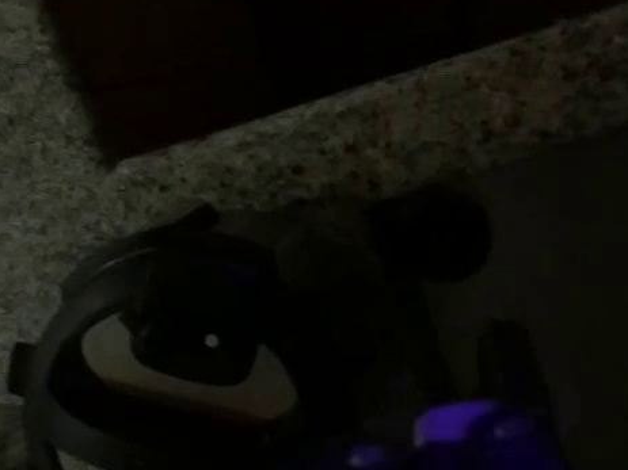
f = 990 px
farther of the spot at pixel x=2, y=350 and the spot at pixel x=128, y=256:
The spot at pixel x=2, y=350.
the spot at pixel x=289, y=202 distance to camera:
83.8 cm.
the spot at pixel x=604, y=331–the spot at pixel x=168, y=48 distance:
54.4 cm.
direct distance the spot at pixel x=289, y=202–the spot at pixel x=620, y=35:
29.6 cm.
